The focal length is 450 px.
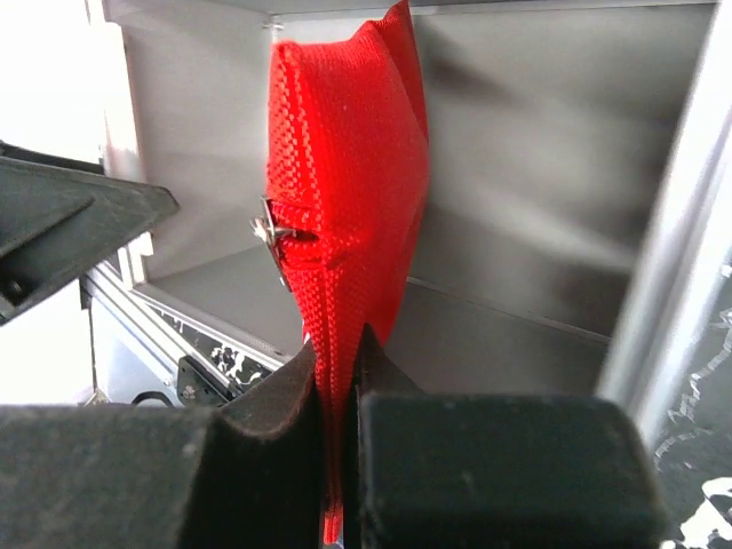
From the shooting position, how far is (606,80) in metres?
0.19

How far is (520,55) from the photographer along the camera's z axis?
0.21 metres

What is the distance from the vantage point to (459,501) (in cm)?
2.9

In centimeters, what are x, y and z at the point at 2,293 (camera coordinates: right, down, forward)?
(-14.3, 0.6, 17.5)

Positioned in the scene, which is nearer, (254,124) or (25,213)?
(25,213)

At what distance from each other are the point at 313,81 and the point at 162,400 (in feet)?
1.84

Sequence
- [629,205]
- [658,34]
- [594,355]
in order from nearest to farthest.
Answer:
[658,34] → [629,205] → [594,355]

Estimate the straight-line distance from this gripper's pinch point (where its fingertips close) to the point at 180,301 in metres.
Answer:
0.12

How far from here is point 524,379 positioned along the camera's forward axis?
21.2 centimetres

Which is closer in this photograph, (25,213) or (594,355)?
(25,213)

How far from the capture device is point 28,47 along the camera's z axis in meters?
0.40

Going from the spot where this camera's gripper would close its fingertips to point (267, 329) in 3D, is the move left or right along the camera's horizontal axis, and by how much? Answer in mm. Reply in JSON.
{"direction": "left", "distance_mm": 41}

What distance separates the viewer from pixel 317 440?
9.7 centimetres

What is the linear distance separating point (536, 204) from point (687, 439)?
135 mm

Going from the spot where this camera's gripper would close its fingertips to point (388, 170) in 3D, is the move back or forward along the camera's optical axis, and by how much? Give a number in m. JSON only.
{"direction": "back", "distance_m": 0.041}

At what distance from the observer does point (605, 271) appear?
215mm

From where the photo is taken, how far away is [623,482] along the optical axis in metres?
0.03

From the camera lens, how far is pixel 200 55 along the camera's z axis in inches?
9.24

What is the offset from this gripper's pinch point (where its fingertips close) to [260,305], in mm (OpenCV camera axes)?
(-49, -2, 92)

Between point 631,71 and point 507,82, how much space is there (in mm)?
53

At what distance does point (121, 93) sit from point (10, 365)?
1.723 feet

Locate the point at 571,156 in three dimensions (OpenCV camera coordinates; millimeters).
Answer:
(95, -57, 209)

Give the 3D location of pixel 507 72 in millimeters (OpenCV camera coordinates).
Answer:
(67, -99, 214)

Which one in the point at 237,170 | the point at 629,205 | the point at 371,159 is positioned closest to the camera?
the point at 371,159

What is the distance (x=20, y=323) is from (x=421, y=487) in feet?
2.19

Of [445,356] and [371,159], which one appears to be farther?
[445,356]

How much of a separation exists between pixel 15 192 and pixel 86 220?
26 mm
